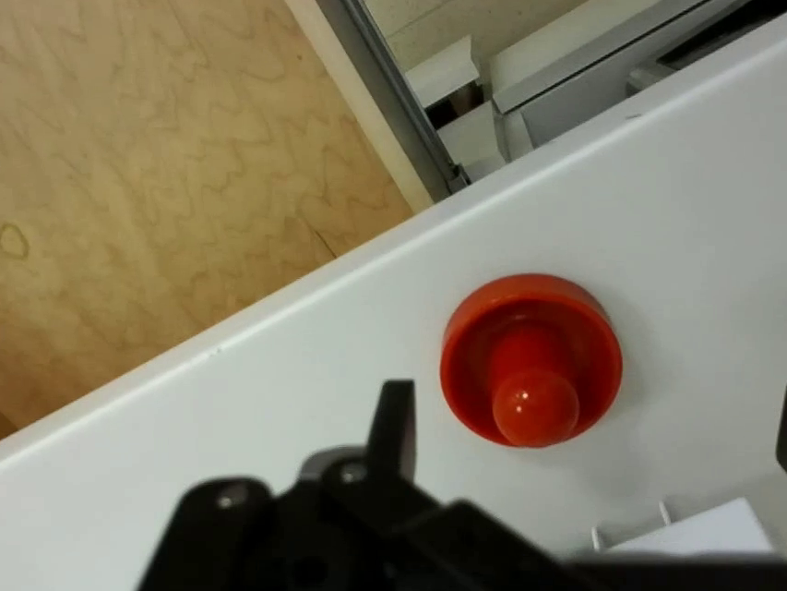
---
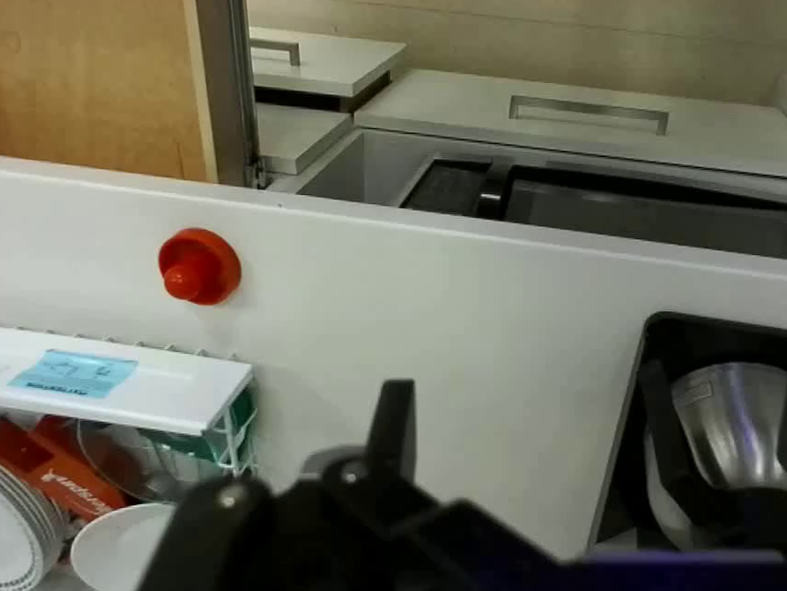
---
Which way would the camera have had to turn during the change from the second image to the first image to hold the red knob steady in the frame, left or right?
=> right
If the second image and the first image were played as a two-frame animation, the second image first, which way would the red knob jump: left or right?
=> right
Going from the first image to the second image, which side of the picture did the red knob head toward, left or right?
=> left
